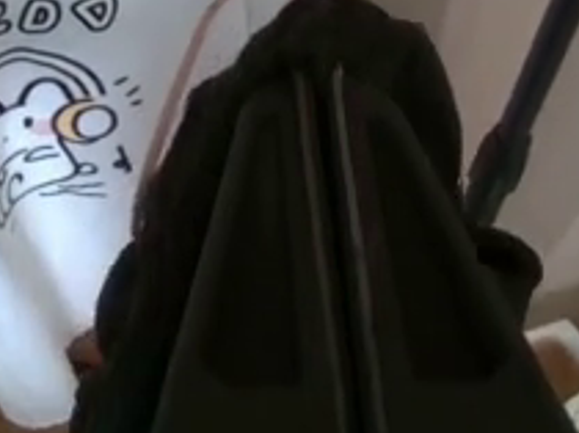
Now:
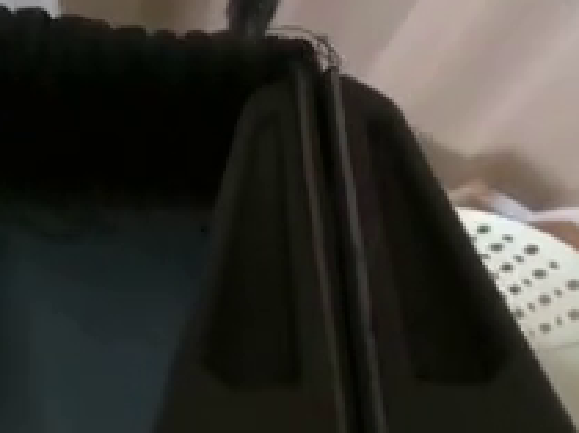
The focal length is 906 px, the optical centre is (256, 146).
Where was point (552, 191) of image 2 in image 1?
out of view
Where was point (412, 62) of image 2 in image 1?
out of view
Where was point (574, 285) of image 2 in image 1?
out of view
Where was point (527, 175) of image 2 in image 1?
out of view
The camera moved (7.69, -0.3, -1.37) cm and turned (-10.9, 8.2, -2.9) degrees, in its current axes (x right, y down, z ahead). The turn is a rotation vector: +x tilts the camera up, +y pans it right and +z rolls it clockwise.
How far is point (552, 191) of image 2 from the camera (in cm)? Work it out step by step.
Same point in image 1: out of view, so can't triangulate
Depth ~ 139.3 cm
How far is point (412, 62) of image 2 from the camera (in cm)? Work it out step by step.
Same point in image 1: out of view, so can't triangulate
Depth ~ 113.8 cm
